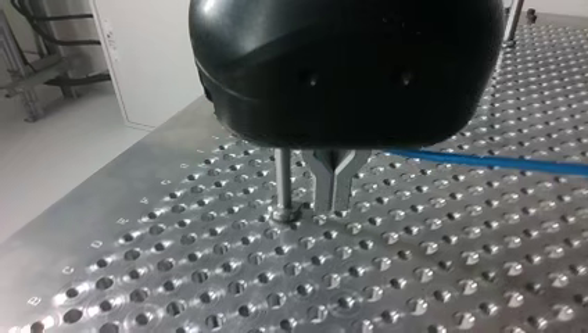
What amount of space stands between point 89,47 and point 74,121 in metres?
0.330

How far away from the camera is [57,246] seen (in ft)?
0.741

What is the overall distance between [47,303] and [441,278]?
0.186 m

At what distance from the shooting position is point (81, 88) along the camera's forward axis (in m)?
1.993

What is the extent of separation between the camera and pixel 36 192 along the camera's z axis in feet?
4.571

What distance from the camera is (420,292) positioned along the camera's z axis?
0.198 m

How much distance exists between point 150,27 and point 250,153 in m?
1.297

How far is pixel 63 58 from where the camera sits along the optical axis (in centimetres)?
184.6

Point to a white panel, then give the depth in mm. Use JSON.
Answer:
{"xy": [146, 63], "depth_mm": 1509}

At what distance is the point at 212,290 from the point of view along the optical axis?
0.200 meters

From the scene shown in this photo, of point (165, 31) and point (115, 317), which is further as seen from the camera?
point (165, 31)

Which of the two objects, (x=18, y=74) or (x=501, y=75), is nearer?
(x=501, y=75)

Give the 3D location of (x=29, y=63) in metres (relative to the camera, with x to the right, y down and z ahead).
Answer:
(-1.118, -0.470, 1.765)

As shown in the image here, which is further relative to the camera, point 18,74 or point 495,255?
point 18,74

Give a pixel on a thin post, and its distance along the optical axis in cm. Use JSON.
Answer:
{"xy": [282, 181], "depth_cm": 23.1}

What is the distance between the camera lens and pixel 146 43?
4.788ft

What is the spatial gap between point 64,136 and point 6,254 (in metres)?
1.657

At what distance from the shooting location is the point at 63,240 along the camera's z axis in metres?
0.229

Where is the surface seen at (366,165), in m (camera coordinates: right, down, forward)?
(0.047, -0.007, 0.286)
